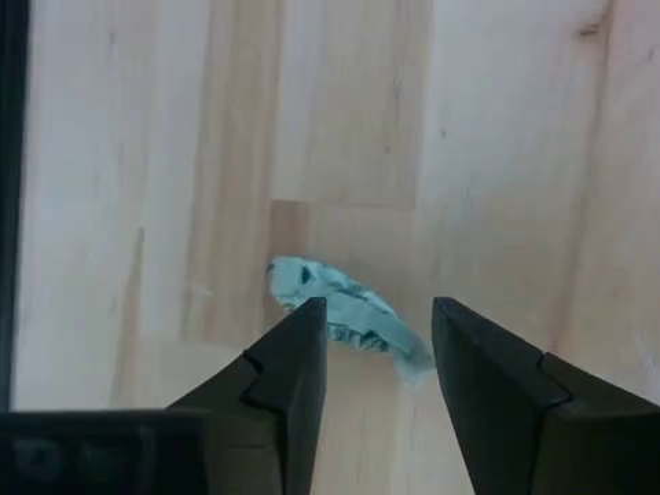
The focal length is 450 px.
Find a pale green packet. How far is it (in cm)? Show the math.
Location: (366, 325)
Edge pixels: (336, 340), (369, 288)
Apparent size = sqrt((369 - 336)^2 + (340 - 288)^2) = 62 px
Actual size: about 1.7 cm
Depth = focal length * actual size / apparent size = 450 * 1.7 / 62 = 12.3 cm
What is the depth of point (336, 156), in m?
0.130
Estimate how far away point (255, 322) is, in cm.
13.8
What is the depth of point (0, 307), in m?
0.161
